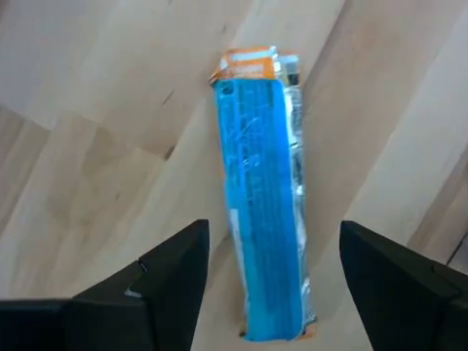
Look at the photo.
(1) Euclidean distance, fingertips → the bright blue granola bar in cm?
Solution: about 1.7 cm
